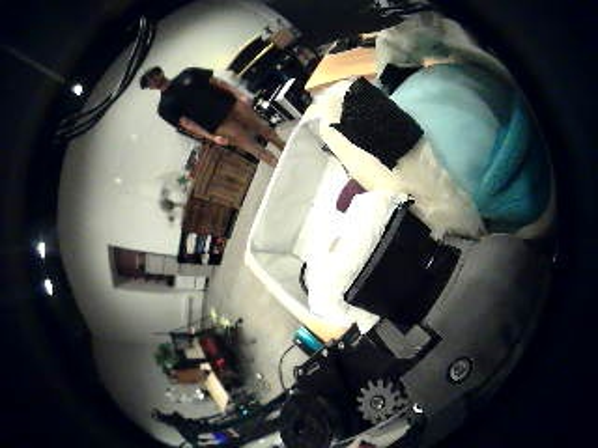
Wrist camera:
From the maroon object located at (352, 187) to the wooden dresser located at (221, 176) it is 208.2 cm.
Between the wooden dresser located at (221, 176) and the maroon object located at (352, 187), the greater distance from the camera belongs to the wooden dresser.
